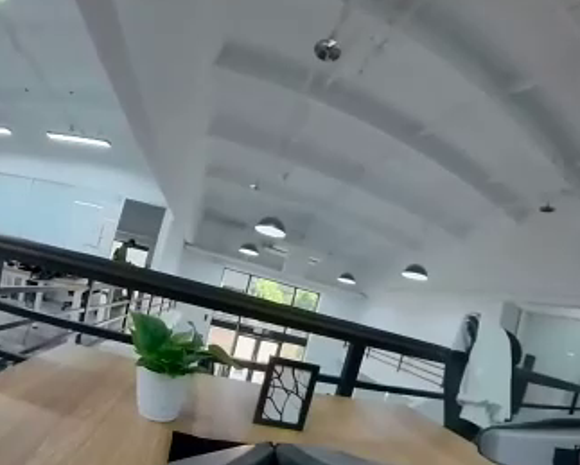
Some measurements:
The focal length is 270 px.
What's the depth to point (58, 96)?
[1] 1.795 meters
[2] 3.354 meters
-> [2] 3.354 meters
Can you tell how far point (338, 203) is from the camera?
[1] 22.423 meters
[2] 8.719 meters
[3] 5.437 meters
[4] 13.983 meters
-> [3] 5.437 meters
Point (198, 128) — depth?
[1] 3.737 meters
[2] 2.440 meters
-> [1] 3.737 meters
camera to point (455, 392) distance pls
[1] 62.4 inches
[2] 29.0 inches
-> [2] 29.0 inches
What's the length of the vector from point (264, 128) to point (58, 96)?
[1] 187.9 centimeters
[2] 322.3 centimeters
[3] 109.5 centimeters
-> [2] 322.3 centimeters
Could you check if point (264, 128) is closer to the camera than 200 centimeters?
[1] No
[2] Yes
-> [1] No
